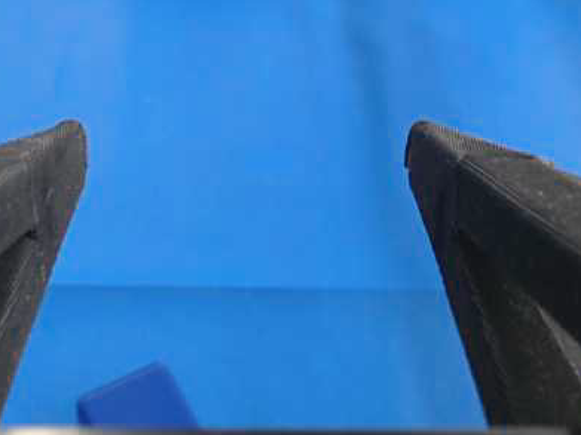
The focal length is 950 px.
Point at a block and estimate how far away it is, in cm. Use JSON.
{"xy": [137, 401], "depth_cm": 38.1}
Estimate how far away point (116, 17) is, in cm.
57.4
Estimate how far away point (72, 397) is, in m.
0.411
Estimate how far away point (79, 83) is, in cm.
53.6
